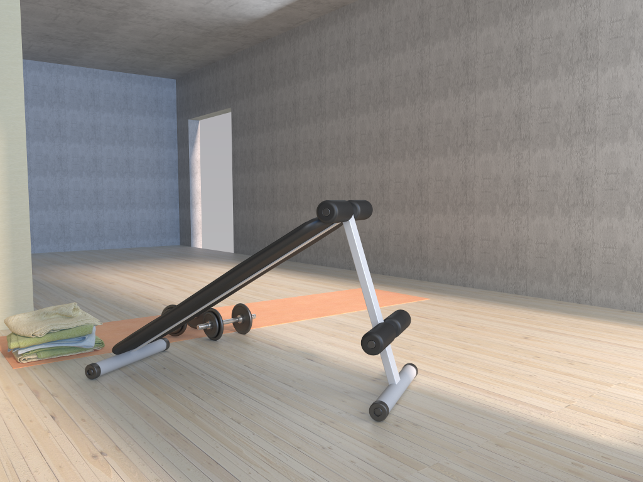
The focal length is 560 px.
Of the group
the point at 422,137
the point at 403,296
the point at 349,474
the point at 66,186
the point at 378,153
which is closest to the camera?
the point at 349,474

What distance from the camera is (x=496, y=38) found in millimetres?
4394

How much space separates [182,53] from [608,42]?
560 centimetres

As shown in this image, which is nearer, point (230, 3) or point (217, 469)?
point (217, 469)

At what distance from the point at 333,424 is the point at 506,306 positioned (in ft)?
7.80

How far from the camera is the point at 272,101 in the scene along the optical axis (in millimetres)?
6977

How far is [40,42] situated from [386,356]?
22.8ft

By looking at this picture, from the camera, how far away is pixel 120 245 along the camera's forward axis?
349 inches

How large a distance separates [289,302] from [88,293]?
174cm

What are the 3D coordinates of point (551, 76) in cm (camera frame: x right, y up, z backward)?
(167, 119, -405)

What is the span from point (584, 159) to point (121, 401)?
11.0ft

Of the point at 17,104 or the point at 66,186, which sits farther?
the point at 66,186

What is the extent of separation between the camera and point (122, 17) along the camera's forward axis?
6.12 m

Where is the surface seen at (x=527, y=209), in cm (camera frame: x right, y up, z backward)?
(157, 24, -426)

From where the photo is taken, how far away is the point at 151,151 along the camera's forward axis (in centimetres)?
908

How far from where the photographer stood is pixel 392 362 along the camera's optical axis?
2.10 m

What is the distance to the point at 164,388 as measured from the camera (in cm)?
223

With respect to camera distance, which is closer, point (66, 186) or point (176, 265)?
point (176, 265)

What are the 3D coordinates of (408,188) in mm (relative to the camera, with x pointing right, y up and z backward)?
(816, 492, -5223)

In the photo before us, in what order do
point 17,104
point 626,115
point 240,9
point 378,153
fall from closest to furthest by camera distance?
1. point 17,104
2. point 626,115
3. point 378,153
4. point 240,9

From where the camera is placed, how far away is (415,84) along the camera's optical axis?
509 centimetres

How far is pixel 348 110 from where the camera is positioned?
19.2ft

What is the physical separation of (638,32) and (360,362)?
2831mm
